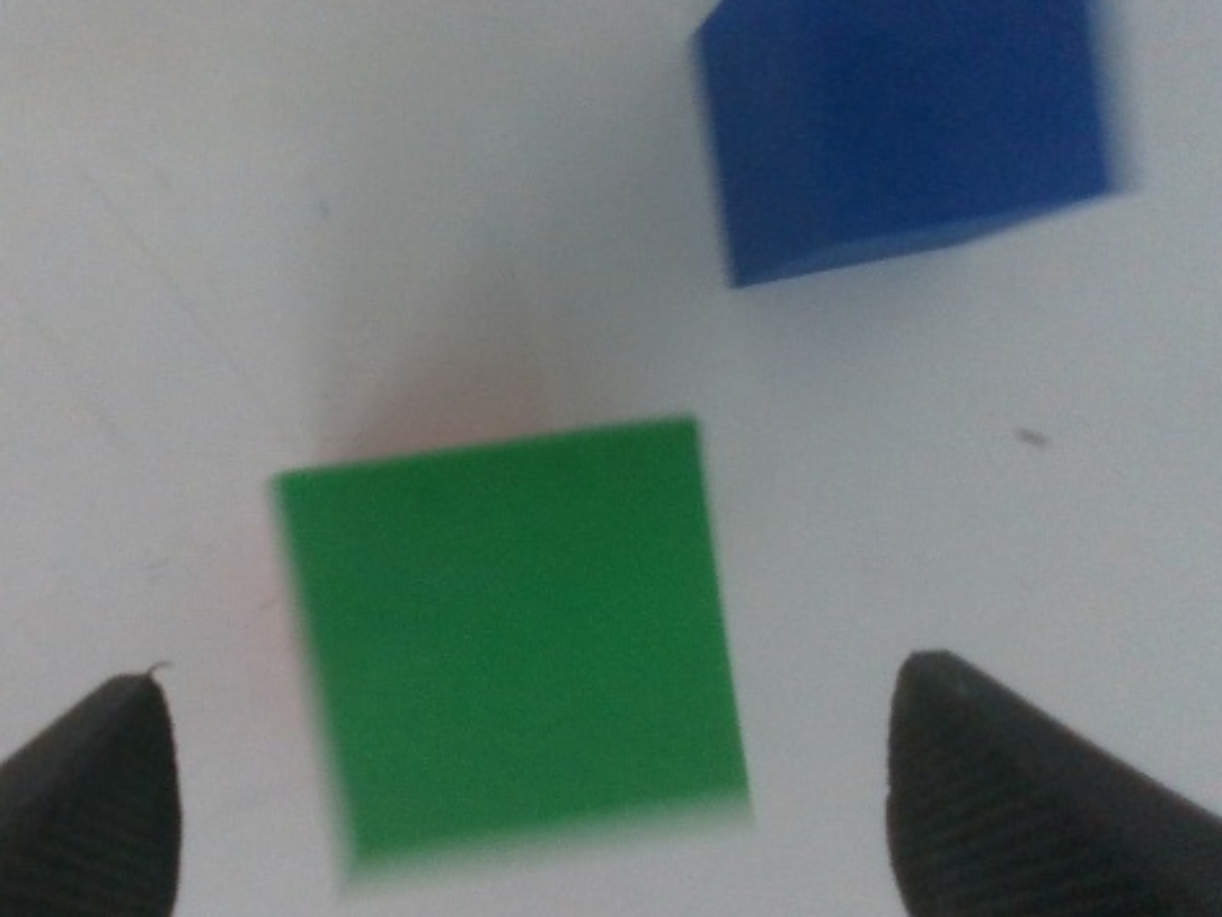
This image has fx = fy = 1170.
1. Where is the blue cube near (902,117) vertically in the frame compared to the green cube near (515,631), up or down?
up
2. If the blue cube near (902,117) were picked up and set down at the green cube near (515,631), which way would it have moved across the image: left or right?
left
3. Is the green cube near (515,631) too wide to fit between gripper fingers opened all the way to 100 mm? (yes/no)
no
